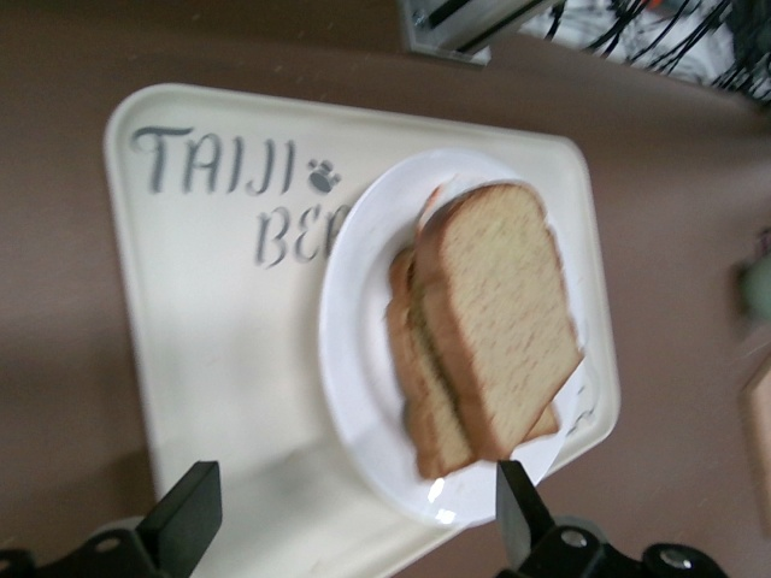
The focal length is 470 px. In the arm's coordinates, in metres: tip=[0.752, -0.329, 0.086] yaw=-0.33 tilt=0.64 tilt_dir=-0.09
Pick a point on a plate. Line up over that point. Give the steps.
Plate: at (363, 391)
Spot straight below the gripper: (262, 424)
Offset right in the picture ≈ 0.056 m
Offset up in the picture ≈ 0.013 m
Picture right, in the arm's axes = (cos(yaw), sin(yaw)) = (cos(-0.33), sin(-0.33)) = (0.946, -0.324)
Picture up, in the arm's axes = (-sin(yaw), cos(yaw)) = (0.324, 0.946)
Move = offset right × picture right + offset up × picture up = 0.056 × (0.946, -0.324) + 0.013 × (0.324, 0.946) = (0.057, -0.006) m
Target = tip + move = (0.752, -0.329) + (0.057, -0.006) = (0.809, -0.335) m
Distance to move = √(0.057² + (-0.006)²) = 0.057 m
Lined up before moving (within 0.02 m)? 0.057 ≥ 0.02, so no
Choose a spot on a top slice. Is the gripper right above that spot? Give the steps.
Top slice: at (488, 265)
Spot straight below the gripper: (262, 424)
Offset right in the picture ≈ 0.110 m
Offset up in the picture ≈ 0.083 m
Picture right, in the arm's axes = (cos(yaw), sin(yaw)) = (cos(-0.33), sin(-0.33)) = (0.946, -0.324)
Picture up, in the arm's axes = (-sin(yaw), cos(yaw)) = (0.324, 0.946)
Move = offset right × picture right + offset up × picture up = 0.110 × (0.946, -0.324) + 0.083 × (0.324, 0.946) = (0.131, 0.043) m
Target = tip + move = (0.752, -0.329) + (0.131, 0.043) = (0.883, -0.286) m
Distance to move = √(0.131² + 0.043²) = 0.138 m
Lined up (within 0.02 m)? 0.138 ≥ 0.02, so no
